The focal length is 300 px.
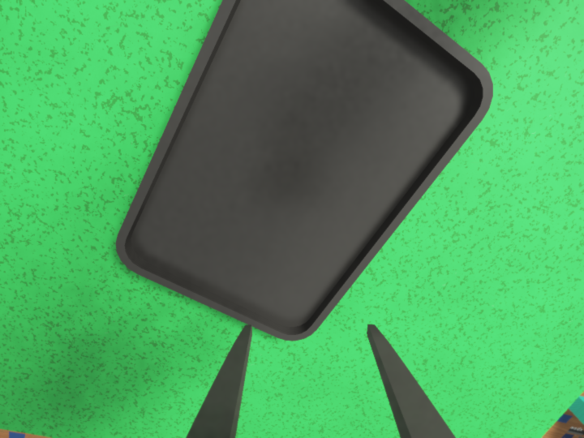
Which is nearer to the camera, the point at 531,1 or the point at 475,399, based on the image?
the point at 531,1

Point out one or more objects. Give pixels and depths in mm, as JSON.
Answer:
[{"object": "tray", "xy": [298, 154], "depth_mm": 246}]

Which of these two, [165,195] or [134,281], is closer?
[165,195]

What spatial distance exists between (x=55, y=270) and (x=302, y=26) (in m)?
0.299

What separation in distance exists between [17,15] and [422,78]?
0.950 feet

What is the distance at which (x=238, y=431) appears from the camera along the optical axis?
367 millimetres

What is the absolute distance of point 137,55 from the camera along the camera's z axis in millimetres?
219

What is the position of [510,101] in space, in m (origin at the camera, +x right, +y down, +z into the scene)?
(0.172, -0.092, 0.239)

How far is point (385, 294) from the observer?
301 mm

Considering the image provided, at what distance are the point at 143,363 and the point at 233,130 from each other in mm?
266

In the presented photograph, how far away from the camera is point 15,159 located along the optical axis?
0.243 metres

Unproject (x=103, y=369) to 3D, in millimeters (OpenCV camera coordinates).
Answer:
(-203, 162, 326)

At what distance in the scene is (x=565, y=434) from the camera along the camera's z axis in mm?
1378

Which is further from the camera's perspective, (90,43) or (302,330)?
(302,330)

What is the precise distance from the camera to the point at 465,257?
0.289m

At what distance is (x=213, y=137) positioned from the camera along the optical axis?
0.783 feet

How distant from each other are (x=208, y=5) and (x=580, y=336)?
47.8 cm

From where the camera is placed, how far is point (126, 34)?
0.214 m
